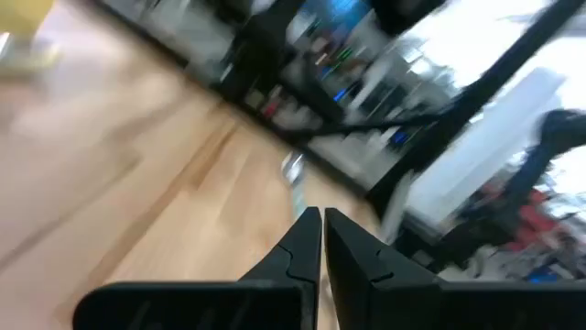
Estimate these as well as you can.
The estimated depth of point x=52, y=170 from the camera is 0.211 metres.
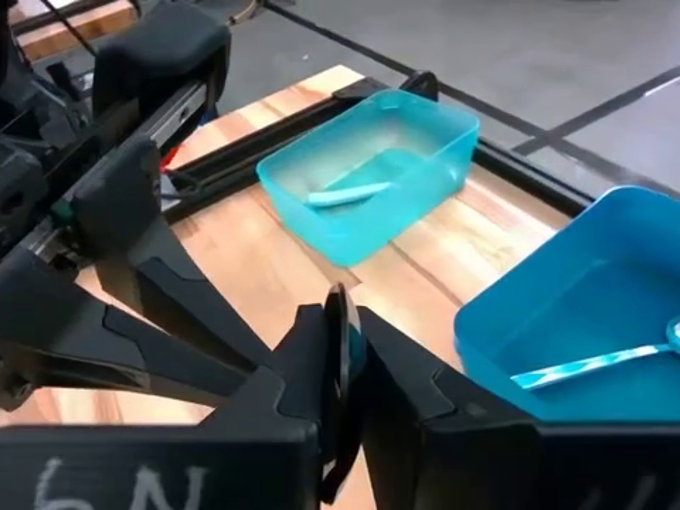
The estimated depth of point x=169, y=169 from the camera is 0.526 metres.
